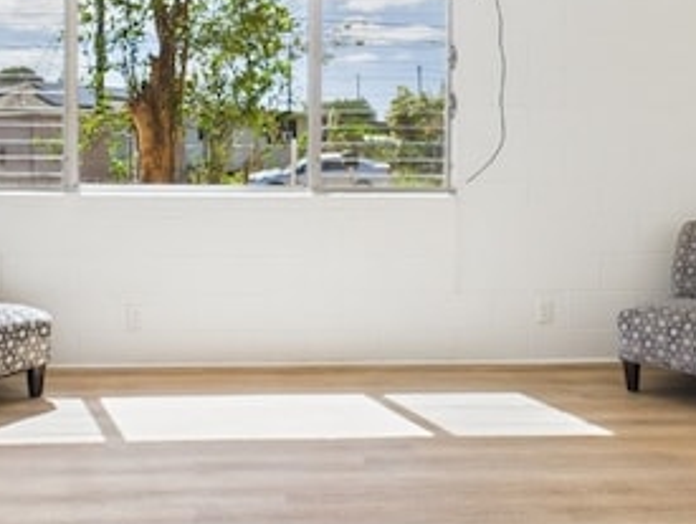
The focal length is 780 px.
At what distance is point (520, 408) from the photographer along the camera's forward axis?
12.3ft

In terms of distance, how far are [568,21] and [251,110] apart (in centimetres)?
183

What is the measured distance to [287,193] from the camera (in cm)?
423

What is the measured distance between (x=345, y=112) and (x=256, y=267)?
98 centimetres

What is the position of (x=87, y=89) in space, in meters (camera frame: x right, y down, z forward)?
(-1.44, -0.95, 4.11)

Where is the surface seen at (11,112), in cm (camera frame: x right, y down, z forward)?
(-183, -81, 404)

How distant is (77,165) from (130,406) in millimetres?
1342

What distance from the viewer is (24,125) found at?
4.06 metres

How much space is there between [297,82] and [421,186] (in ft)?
2.97

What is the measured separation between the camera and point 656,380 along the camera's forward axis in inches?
165

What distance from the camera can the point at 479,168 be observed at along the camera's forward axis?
4.32 metres

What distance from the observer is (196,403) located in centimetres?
370

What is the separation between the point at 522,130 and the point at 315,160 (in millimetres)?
1159

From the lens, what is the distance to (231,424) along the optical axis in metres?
3.46

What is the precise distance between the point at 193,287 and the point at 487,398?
159 centimetres

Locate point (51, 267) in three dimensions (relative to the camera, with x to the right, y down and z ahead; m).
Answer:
(-1.57, 0.01, 4.10)

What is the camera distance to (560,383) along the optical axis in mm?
4127

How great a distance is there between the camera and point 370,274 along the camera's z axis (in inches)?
170
